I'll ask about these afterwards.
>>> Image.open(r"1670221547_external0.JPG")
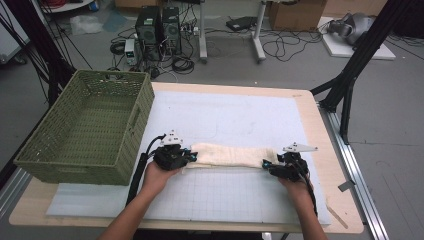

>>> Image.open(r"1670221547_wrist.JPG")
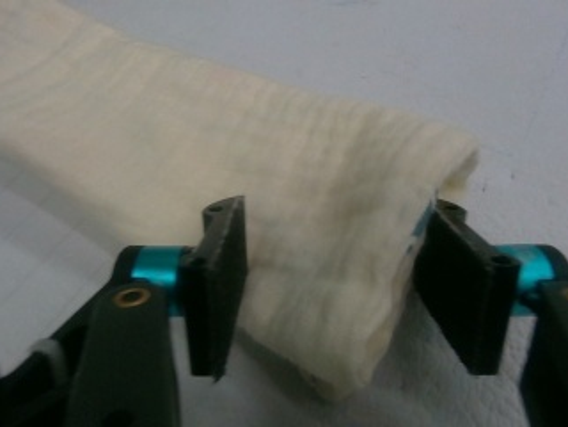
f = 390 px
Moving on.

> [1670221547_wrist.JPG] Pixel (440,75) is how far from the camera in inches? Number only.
5.6
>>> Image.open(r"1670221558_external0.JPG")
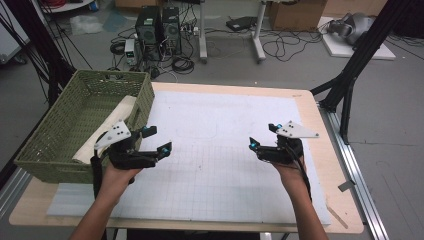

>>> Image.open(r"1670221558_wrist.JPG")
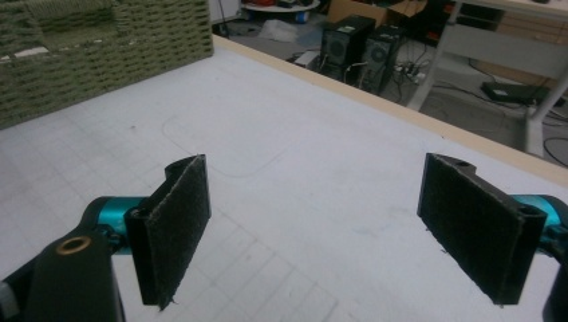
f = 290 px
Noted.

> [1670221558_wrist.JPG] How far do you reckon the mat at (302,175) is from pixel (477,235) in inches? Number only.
9.0
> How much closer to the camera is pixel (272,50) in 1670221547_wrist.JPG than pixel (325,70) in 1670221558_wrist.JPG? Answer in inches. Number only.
61.8
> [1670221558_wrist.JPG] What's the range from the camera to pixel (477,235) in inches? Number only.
3.0
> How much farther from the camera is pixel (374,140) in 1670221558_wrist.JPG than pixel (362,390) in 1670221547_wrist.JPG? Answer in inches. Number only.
10.3
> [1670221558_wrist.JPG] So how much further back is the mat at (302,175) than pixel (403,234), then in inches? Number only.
1.9
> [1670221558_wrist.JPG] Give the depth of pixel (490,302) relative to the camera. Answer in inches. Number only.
8.4
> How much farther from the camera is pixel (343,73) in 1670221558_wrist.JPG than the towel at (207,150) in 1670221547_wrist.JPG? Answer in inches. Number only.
61.6
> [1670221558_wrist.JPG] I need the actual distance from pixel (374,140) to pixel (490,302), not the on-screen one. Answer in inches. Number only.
7.7
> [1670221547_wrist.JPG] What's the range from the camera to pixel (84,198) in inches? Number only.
4.5
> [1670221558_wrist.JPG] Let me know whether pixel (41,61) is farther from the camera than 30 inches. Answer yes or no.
No
